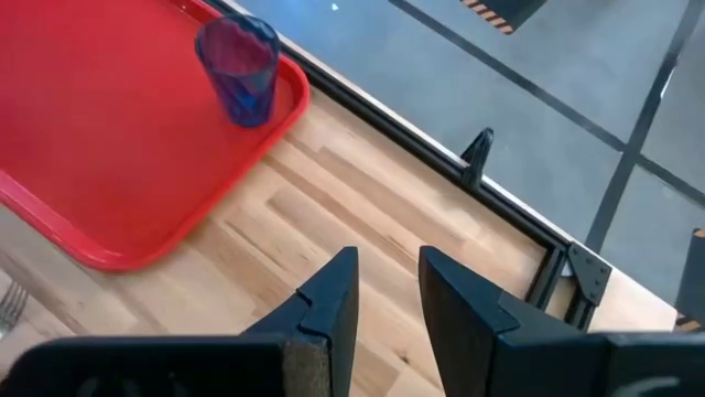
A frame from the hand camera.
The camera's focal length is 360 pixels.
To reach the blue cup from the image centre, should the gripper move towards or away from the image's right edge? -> away from
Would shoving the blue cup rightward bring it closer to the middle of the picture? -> yes
